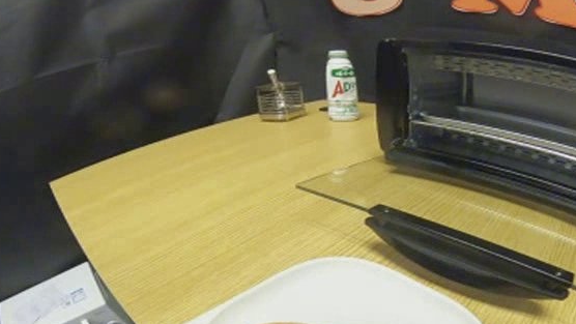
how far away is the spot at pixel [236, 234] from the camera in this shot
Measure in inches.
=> Maybe 13.7 inches.
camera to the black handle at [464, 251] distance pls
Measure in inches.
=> It's about 8.1 inches away.
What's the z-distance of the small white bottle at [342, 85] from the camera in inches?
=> Maybe 32.0 inches.
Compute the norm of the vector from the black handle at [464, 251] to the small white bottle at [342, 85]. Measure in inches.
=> Around 26.6 inches, point to point.
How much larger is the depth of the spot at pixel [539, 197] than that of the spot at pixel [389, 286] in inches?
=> The gap is 3.1 inches.
